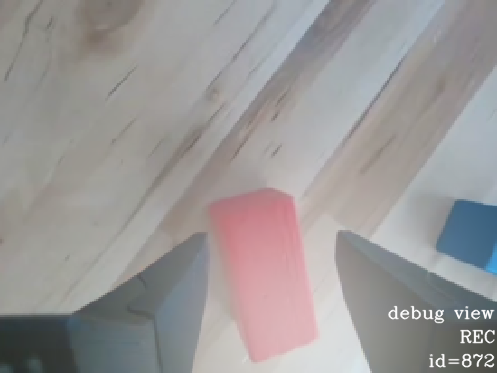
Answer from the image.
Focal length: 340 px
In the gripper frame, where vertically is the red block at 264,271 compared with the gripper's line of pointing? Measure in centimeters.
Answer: To line the gripper up with the red block at 264,271 in its own frame, it must move 1.7 cm down.
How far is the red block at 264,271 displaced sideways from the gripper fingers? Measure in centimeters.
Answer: The side offset from the fingertips to the red block at 264,271 works out to 0.3 cm left.
